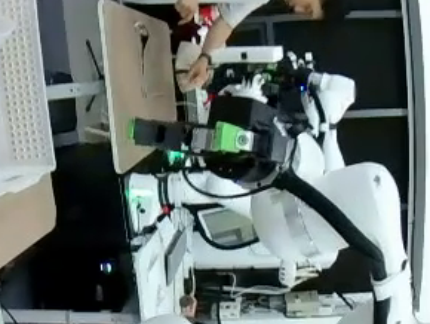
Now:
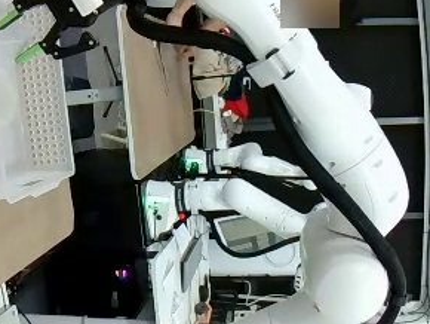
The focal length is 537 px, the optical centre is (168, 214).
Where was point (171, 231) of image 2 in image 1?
[155, 224]
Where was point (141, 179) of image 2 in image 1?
[124, 172]
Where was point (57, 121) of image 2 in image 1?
[37, 115]
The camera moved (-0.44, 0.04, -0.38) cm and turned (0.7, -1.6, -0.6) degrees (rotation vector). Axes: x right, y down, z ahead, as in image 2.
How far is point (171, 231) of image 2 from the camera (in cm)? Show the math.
Same point in image 1: (155, 224)
Lens distortion: small
Corrected for the turn = (155, 224) rotated by (-0.7, 1.6, 0.6) degrees = (170, 231)
Disparity in x = 170 - 171 = -1 px, too small to triangulate
Estimated depth ~ 209.8 cm
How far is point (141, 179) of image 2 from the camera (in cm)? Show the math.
Same point in image 1: (124, 172)
Lens distortion: small
Corrected for the turn = (124, 172) rotated by (-0.7, 1.6, 0.6) degrees = (140, 178)
Disparity in x = 140 - 141 = -1 px, too small to triangulate
Estimated depth ~ 192.7 cm
